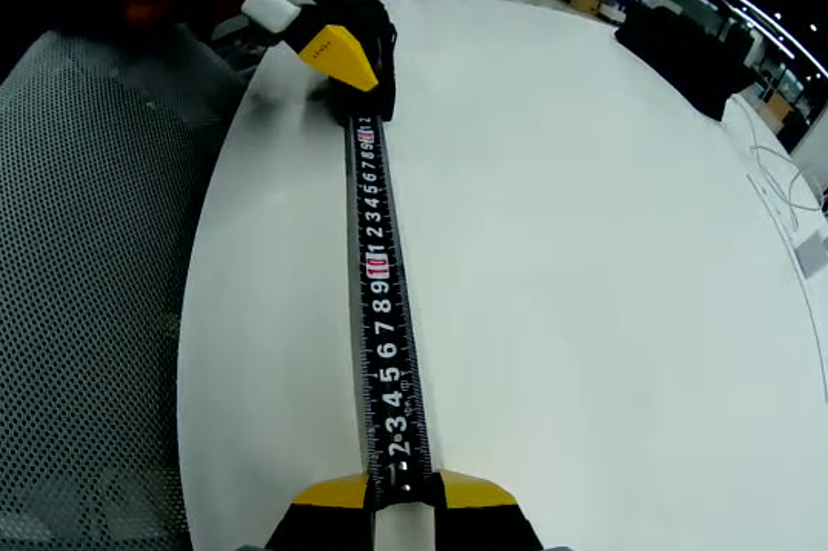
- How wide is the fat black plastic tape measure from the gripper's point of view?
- 0.023 m
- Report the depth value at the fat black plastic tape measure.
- The depth is 0.124 m.
